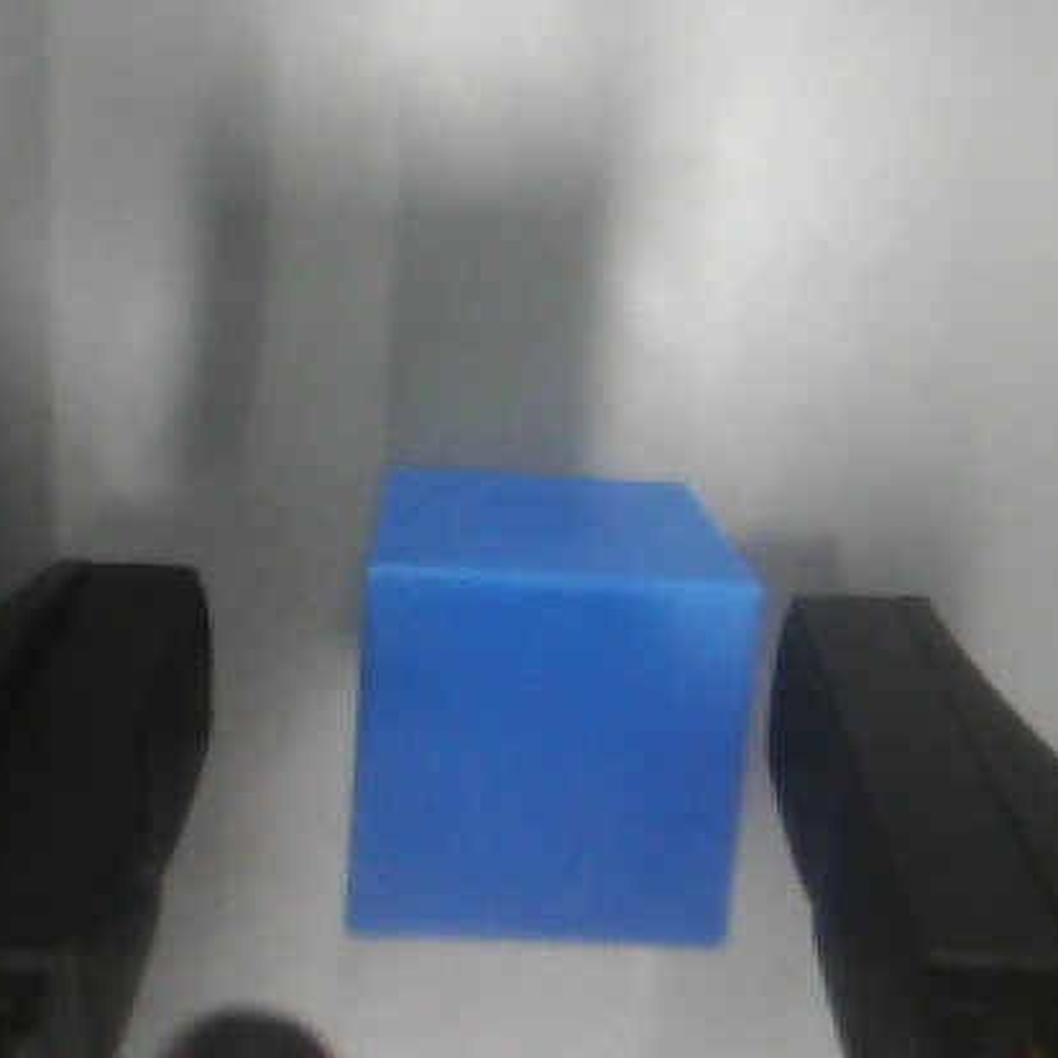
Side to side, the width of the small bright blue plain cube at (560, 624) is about 32 mm.
